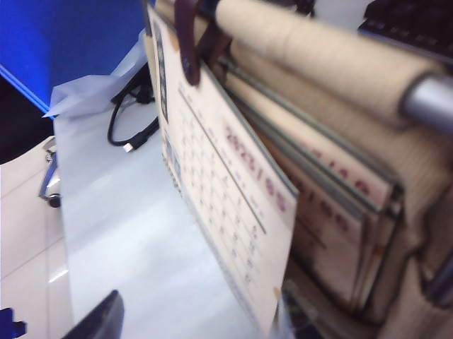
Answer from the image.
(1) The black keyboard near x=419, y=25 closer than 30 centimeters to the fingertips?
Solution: Yes
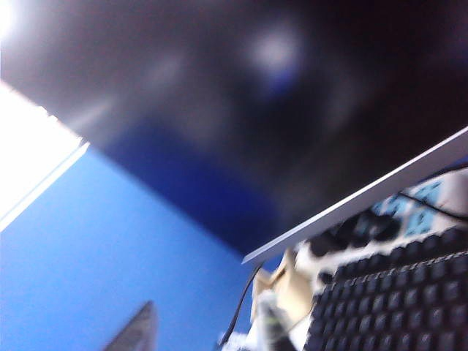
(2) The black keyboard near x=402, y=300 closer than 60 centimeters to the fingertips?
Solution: Yes
